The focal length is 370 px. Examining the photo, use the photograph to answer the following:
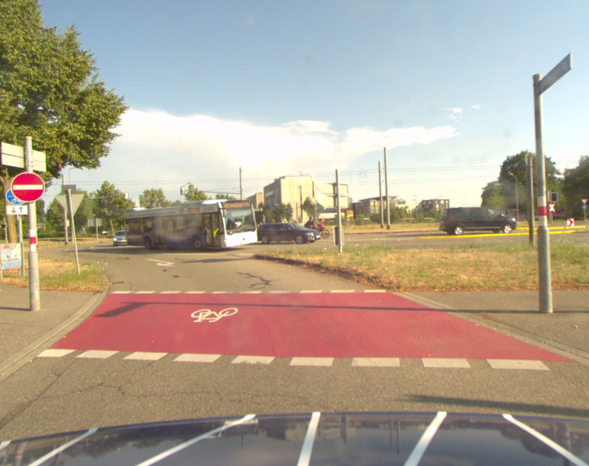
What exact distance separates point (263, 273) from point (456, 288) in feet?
22.1

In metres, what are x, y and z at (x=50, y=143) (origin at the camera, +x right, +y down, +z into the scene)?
(-8.55, -3.15, 13.62)

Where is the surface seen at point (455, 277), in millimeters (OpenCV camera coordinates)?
(3872, 1056, 8681)

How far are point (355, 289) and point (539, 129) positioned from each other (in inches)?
197

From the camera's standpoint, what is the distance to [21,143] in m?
13.5

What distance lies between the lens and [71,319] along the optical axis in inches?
300

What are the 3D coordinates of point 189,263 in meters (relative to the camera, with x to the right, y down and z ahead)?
(-4.73, 1.36, 17.25)

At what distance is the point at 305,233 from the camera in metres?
23.6

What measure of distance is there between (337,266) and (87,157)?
11962mm

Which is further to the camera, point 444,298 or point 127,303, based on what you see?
point 127,303

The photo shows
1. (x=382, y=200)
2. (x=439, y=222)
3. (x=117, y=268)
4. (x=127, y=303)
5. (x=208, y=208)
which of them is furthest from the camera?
(x=382, y=200)

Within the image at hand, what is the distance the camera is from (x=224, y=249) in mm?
20996

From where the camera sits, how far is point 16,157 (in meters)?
12.6

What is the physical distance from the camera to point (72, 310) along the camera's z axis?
8498 mm

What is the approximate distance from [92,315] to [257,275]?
200 inches

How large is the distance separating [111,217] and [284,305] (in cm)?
6082

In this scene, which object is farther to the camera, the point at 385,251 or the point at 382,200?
the point at 382,200

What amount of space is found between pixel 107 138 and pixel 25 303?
835 centimetres

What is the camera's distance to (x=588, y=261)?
9883 mm

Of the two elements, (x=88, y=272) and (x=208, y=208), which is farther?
(x=208, y=208)

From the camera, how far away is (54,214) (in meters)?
60.2

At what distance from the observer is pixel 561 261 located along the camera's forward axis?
32.6ft

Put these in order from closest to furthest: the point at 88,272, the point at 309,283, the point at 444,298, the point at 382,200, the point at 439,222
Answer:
the point at 444,298
the point at 309,283
the point at 88,272
the point at 439,222
the point at 382,200
